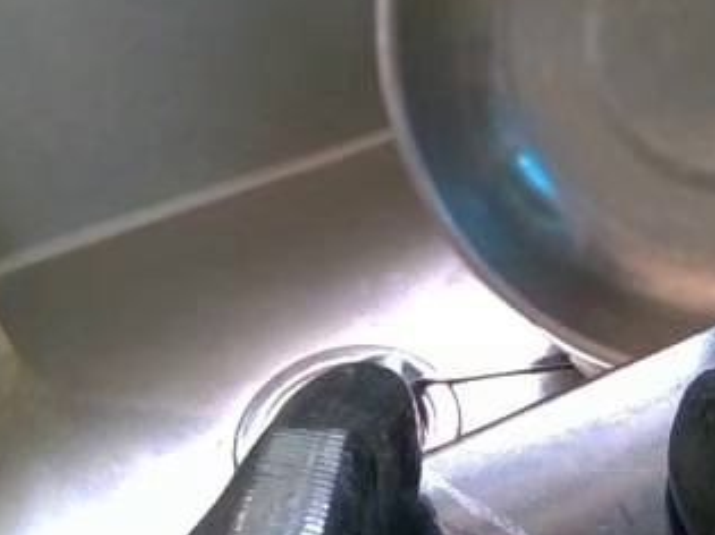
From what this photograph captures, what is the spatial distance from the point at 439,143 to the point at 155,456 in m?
0.262

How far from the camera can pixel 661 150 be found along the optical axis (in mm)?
233

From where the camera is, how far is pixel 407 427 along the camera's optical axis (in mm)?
88

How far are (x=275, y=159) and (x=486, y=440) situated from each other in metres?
0.492

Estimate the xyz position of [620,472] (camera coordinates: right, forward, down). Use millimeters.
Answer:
(29, 96, 23)

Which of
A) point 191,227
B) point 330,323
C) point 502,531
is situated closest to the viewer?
point 502,531

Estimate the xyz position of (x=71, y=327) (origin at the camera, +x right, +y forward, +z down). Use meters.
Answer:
(-0.152, 0.519, 0.034)

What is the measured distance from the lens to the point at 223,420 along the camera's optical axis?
0.451 m

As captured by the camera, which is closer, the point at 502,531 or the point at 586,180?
the point at 502,531

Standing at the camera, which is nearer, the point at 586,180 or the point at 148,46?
the point at 586,180

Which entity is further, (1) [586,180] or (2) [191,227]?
(2) [191,227]

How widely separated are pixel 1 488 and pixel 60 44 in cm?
22.4

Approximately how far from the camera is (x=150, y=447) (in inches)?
17.58

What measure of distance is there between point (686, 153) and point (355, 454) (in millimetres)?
187

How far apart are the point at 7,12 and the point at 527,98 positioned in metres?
0.333

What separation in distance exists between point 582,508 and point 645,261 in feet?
0.489

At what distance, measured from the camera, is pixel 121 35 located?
1.669 feet

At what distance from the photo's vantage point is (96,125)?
0.533 m

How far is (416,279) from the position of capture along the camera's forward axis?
50.2 cm

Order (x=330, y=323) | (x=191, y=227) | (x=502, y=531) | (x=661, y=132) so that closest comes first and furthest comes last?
(x=502, y=531), (x=661, y=132), (x=330, y=323), (x=191, y=227)

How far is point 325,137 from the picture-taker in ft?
1.928

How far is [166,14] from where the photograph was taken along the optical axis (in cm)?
51.0

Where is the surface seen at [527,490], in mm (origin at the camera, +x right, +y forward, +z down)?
(19, 97, 25)
